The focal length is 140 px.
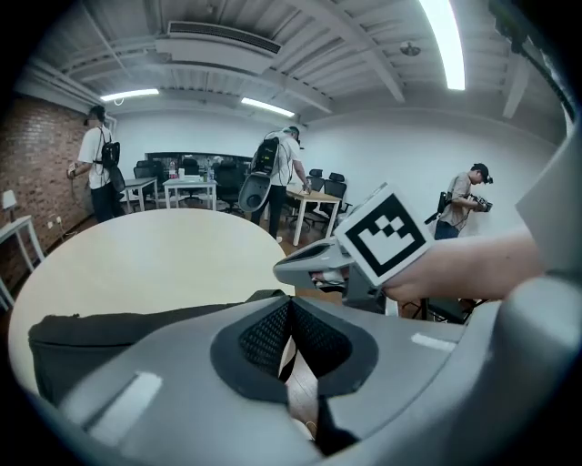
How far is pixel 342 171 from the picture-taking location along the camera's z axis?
9.343ft

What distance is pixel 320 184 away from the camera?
8.817ft

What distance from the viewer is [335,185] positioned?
2.778 m

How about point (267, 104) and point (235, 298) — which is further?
point (267, 104)

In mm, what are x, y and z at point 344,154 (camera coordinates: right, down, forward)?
(1200, -1675, 2714)

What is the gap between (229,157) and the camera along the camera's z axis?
3.555 meters

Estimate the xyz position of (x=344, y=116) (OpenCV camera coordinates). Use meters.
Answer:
(1.216, -2.542, 2.460)

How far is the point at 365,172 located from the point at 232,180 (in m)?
2.646

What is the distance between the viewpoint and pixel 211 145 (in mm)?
3133

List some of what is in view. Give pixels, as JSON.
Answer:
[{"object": "bag", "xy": [63, 332]}]

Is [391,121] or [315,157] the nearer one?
[391,121]

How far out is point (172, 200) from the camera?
120.44 inches

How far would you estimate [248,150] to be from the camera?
3.695 metres

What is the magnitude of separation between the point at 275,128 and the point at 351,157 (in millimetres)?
2625

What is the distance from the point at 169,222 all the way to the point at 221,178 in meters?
2.291

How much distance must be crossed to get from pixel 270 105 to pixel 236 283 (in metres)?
3.381

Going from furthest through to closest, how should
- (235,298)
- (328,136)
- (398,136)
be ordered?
1. (328,136)
2. (398,136)
3. (235,298)

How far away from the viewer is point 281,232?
7.939 feet
